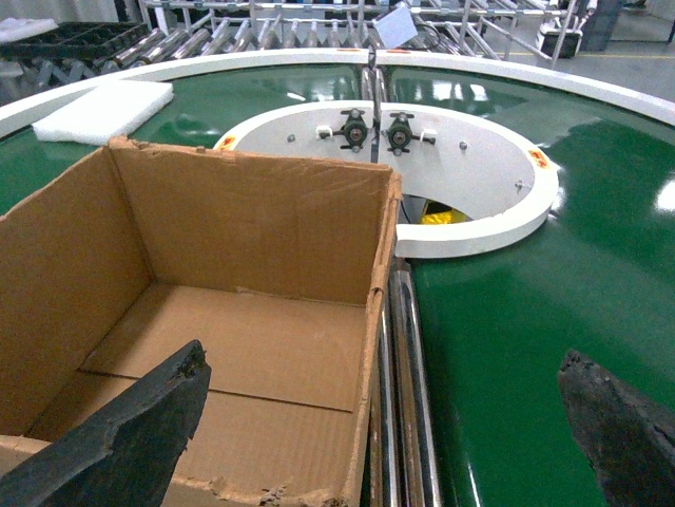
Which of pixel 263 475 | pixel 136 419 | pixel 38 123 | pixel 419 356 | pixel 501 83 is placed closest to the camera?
pixel 136 419

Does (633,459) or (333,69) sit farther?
(333,69)

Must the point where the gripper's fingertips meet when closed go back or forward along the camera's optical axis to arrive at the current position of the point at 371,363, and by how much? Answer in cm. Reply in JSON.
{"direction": "forward", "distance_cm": 15.3}

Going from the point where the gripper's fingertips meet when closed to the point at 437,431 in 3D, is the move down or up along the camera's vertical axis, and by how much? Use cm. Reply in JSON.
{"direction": "down", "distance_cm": 14.3}

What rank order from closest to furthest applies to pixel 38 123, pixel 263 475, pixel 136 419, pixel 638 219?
1. pixel 136 419
2. pixel 263 475
3. pixel 638 219
4. pixel 38 123

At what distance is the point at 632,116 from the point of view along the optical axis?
111.2cm

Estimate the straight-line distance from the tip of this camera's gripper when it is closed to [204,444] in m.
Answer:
0.35

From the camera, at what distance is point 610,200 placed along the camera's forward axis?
777 millimetres

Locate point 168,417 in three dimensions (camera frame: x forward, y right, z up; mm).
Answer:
(83, -34, -30)

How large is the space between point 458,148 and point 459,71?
54.2 cm

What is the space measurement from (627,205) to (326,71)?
3.192 feet

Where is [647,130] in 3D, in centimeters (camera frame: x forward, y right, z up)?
(104.2, 74.9, 32.5)

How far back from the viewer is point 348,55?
1.42 meters

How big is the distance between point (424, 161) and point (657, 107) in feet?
2.10

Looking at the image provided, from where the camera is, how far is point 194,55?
1692mm

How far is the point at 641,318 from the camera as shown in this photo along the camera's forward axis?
547mm

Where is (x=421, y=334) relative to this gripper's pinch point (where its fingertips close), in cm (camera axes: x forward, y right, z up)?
(41.4, 8.5, -6.5)

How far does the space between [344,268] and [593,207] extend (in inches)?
20.59

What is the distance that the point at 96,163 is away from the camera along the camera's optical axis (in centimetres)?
43.8

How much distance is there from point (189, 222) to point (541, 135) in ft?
2.82

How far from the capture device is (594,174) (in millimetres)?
853

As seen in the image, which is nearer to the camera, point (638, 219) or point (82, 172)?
point (82, 172)

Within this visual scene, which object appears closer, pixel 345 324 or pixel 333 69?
pixel 345 324

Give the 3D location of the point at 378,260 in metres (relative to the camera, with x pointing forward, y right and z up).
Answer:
(0.311, 0.025, 0.001)

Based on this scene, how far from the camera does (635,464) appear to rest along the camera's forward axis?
0.08 m

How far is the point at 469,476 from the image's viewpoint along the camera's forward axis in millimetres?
354

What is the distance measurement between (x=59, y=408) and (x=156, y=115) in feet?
2.71
